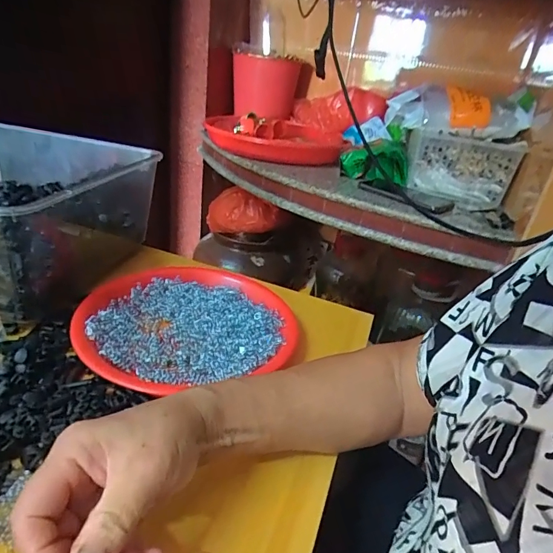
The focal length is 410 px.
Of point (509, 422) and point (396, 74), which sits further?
point (396, 74)

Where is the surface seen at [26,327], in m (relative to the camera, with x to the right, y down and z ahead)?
(-0.256, 0.052, 0.419)

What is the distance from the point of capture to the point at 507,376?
0.231 m

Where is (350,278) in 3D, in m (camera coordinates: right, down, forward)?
(0.240, 0.005, 1.333)

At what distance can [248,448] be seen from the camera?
291mm

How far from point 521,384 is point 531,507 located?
0.060m

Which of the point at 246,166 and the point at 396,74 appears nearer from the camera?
the point at 246,166

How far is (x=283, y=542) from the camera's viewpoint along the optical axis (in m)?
0.278

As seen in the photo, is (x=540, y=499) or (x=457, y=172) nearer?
(x=540, y=499)

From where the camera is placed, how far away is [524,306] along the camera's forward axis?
22.4 centimetres

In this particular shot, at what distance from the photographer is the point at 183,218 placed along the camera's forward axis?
1.311 metres

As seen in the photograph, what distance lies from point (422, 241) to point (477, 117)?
322 mm

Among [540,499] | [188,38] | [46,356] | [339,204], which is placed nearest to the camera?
[540,499]

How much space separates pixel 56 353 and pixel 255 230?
2.583 feet

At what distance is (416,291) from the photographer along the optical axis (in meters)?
1.040

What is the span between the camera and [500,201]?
786mm

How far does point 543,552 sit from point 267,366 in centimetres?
26.5

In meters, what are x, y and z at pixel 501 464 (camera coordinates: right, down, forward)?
(0.107, 0.089, 0.195)

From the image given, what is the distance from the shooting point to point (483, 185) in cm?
77.6

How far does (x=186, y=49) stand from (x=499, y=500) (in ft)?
3.786

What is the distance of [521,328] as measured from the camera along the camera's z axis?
22.7 cm

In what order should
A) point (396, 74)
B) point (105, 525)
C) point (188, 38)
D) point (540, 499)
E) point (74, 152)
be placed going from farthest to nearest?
point (396, 74)
point (188, 38)
point (74, 152)
point (105, 525)
point (540, 499)

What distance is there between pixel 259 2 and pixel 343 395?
128.2 cm
